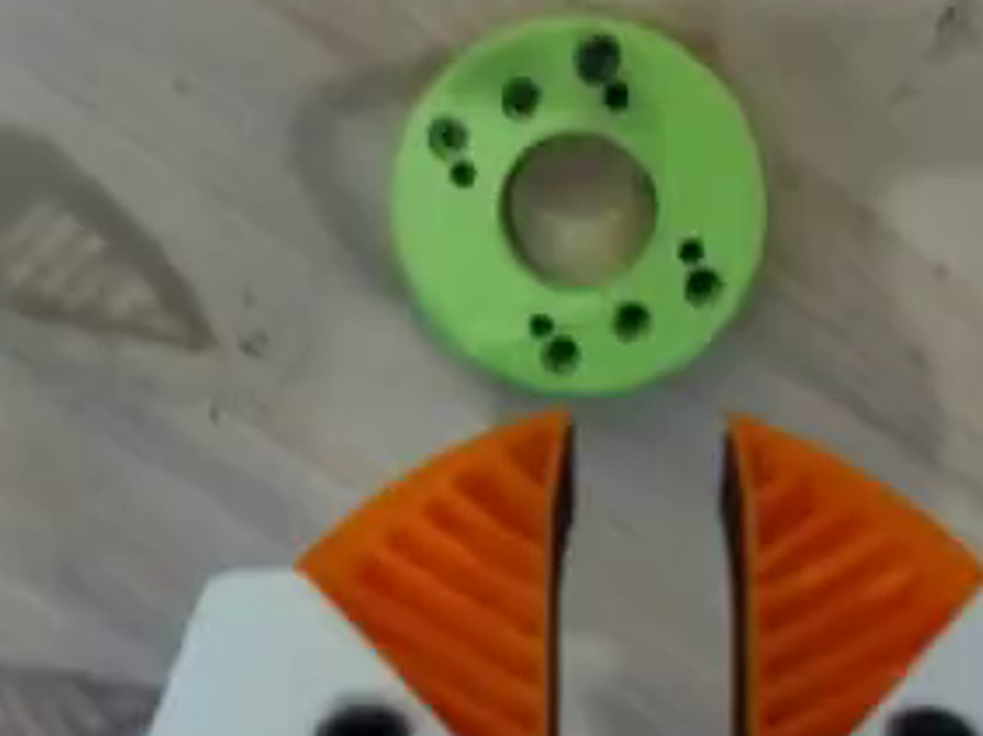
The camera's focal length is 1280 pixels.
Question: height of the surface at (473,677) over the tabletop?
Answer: 210mm

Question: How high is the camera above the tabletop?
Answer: 321mm

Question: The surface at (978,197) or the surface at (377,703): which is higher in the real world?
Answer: the surface at (377,703)

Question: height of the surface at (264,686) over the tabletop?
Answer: 216mm

